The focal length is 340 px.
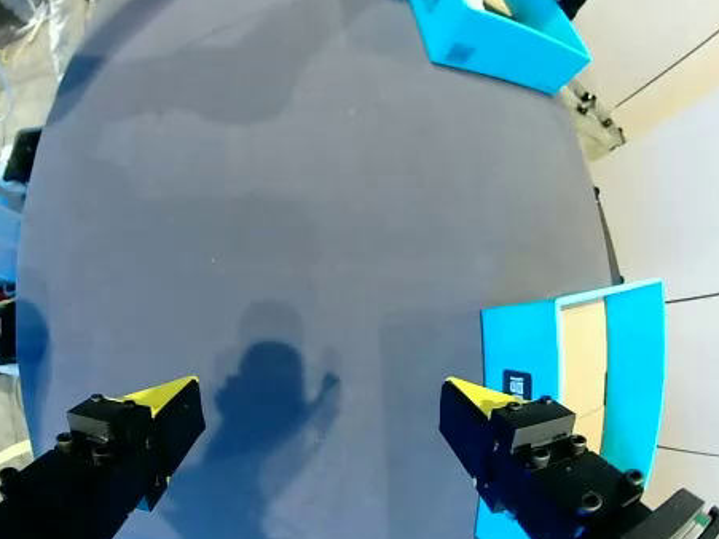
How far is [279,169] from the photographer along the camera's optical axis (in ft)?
1.295

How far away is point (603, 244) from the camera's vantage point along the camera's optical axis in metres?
0.527

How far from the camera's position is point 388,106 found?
17.66 inches

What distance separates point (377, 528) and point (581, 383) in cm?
39.5

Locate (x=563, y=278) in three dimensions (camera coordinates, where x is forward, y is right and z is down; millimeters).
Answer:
(482, 338, 16)

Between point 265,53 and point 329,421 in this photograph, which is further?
point 265,53

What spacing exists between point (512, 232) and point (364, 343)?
0.276 meters

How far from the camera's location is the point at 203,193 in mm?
367

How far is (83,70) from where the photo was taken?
1.115ft

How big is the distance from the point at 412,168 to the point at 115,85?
46.9 cm

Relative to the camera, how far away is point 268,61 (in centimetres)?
41.7

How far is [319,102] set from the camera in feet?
1.389

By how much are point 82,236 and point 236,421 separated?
304 millimetres

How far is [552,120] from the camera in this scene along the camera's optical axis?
1.782 ft

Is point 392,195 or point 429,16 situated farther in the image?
point 429,16

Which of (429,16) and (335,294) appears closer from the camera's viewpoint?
(335,294)

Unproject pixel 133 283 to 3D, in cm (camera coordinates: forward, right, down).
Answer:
(33.0, -26.4, 1.8)

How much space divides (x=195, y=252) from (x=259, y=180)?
0.382ft

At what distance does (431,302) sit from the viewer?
415mm

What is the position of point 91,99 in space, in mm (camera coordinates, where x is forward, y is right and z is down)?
(340, -401, -262)

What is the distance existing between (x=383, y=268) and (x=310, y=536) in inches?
14.37
